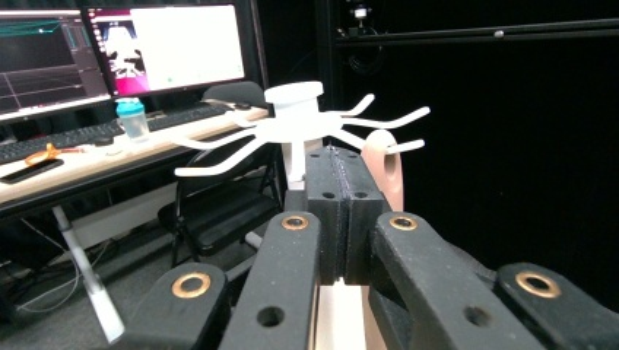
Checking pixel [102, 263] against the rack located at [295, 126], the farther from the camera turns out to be pixel [102, 263].
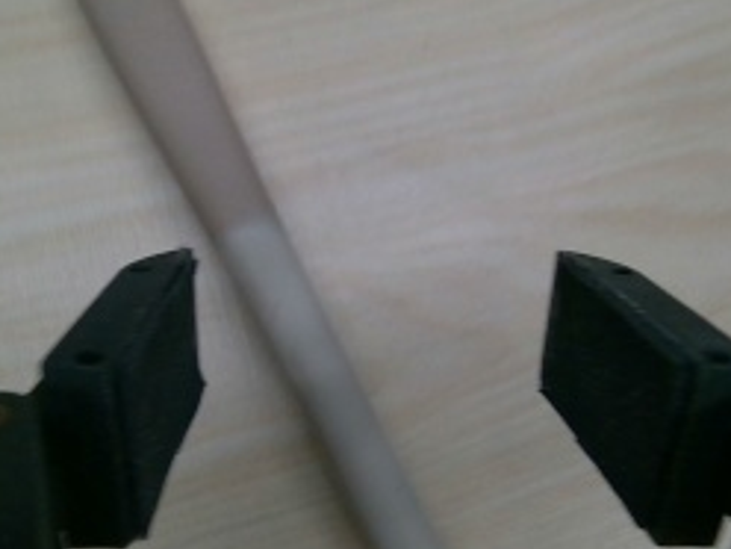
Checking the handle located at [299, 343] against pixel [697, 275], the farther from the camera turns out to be pixel [697, 275].
